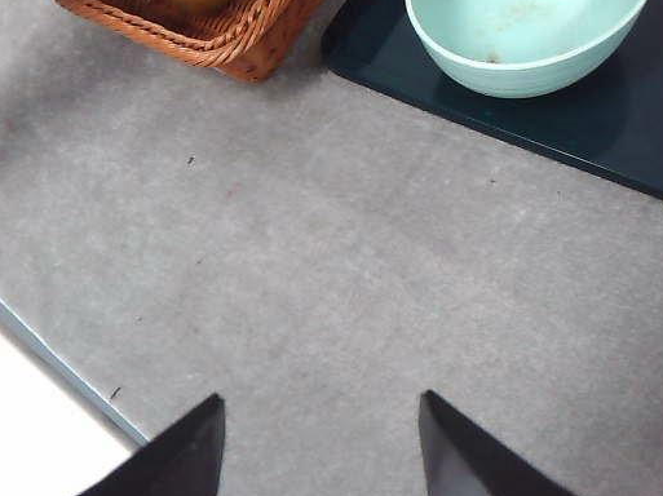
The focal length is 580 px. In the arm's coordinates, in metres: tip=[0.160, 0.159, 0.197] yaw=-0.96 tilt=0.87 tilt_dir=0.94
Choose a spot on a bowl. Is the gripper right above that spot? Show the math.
Bowl: pixel (527, 21)
Going straight down, the gripper lands at: (452, 486)
Offset right in the picture: about 0.069 m
Offset up in the picture: about 0.256 m
Picture right, in the arm's axes = (cos(yaw), sin(yaw)) = (cos(-0.96), sin(-0.96)) = (0.574, -0.819)
Picture up, in the arm's axes = (-sin(yaw), cos(yaw)) = (0.819, 0.574)
Move = offset right * picture right + offset up * picture up = 0.069 * (0.574, -0.819) + 0.256 * (0.819, 0.574) = (0.249, 0.090) m
Goal = tip + move = (0.160, 0.159) + (0.249, 0.090) = (0.409, 0.249) m
Distance to move = sqrt(0.249^2 + 0.090^2) = 0.265 m
Lined up (within 0.02 m)? 0.265 >= 0.02, so no
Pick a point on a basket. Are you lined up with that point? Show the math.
Basket: pixel (244, 34)
Going straight down, the gripper lands at: (452, 486)
Offset right in the picture: about -0.084 m
Offset up in the picture: about 0.239 m
Picture right, in the arm's axes = (cos(yaw), sin(yaw)) = (cos(-0.96), sin(-0.96)) = (0.574, -0.819)
Picture up, in the arm's axes = (-sin(yaw), cos(yaw)) = (0.819, 0.574)
Move = offset right * picture right + offset up * picture up = -0.084 * (0.574, -0.819) + 0.239 * (0.819, 0.574) = (0.148, 0.206) m
Goal = tip + move = (0.160, 0.159) + (0.148, 0.206) = (0.308, 0.365) m
Distance to move = sqrt(0.148^2 + 0.206^2) = 0.254 m
Lined up (within 0.02 m)? 0.254 >= 0.02, so no
